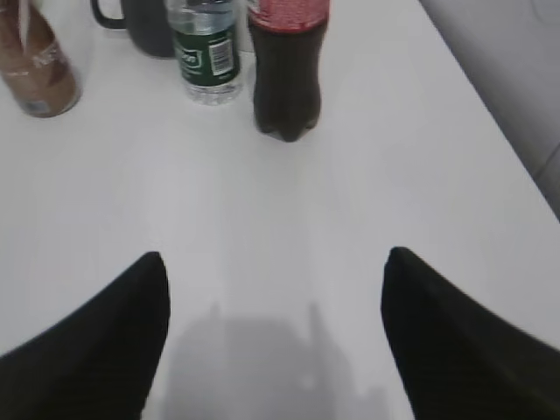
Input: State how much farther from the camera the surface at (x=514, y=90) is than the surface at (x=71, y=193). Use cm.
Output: Approx. 6.1 centimeters.
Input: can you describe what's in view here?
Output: a white table has a few drink containers and a dark mug lined up toward the far side, all partly cut off by the top of the photo. there's a brown bottle, a clear one with a green label and a dark one with a red label. two dark gripper fingers show at the bottom, with empty table between them and the drinks.
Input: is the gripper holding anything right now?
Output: no, there's nothing between its fingers.
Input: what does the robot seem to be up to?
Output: probably getting ready to pick up a drink
